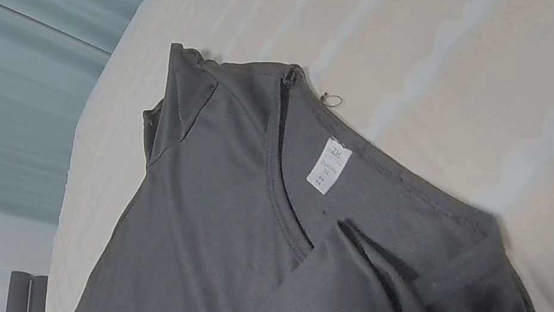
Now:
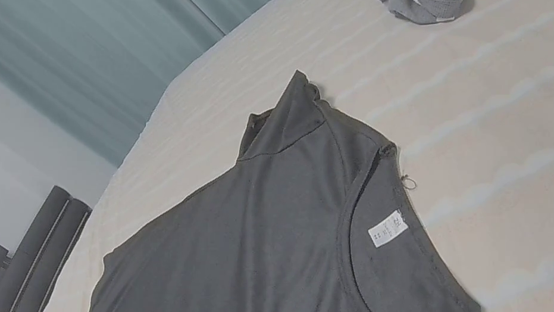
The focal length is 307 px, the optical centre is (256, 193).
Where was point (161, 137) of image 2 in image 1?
[82, 179]
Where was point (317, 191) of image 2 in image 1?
[233, 160]
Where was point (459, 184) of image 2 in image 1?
[394, 73]
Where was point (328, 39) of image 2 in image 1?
[200, 4]
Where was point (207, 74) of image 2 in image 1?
[106, 97]
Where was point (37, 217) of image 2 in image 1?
[8, 310]
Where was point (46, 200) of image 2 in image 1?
[9, 289]
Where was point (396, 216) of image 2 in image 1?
[332, 146]
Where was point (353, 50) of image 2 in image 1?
[226, 0]
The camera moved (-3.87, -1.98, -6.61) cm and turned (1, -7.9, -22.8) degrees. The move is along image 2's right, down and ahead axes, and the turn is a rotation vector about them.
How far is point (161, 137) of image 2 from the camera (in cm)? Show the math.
Same point in image 1: (82, 179)
Lens distortion: too large to triangulate
Depth by eye ≈ 98.2 cm
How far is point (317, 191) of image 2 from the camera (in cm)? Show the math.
Same point in image 1: (233, 160)
Lens distortion: small
With the camera's turn undone = (233, 160) rotated by (-1, 7.9, 22.8) degrees = (288, 167)
Shift in x = 288 - 317 = -29 px
Pixels from centre = 288 - 256 = 32 px
Depth = (focal length · move right - pixels from centre · move ahead) / shift = (307 · (-3.87) - 32 · (-6.61)) / (-29) = (-1188.09 - (-211.52)) / (-29) = -976.57 / (-29) = 33.7 cm
